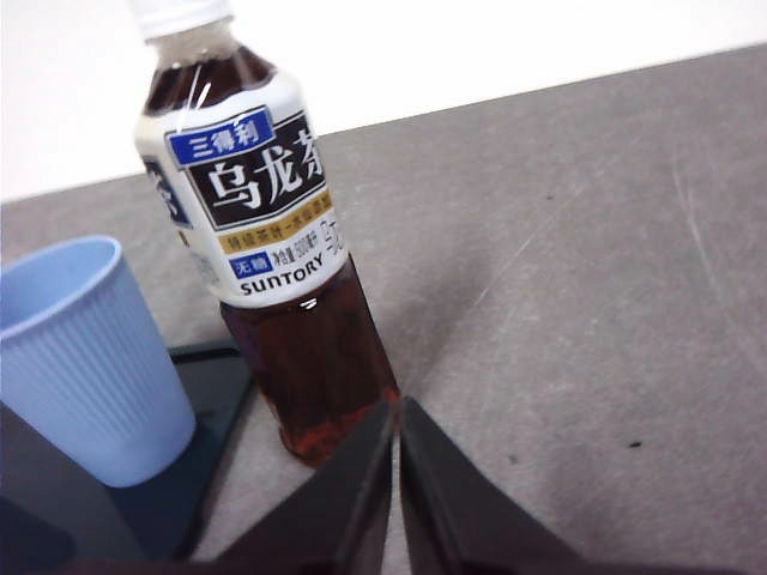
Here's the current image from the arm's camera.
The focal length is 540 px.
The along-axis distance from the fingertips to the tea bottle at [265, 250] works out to 8 cm.
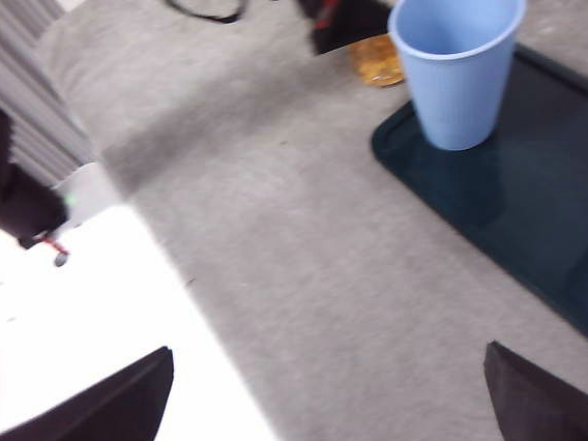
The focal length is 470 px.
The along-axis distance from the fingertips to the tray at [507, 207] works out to 23 cm.
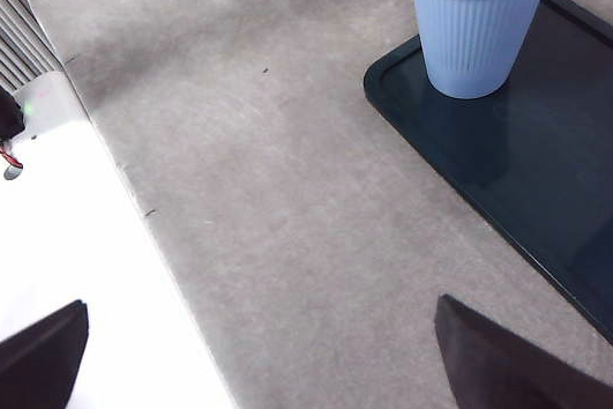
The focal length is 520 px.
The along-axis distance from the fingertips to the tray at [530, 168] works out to 22 cm.
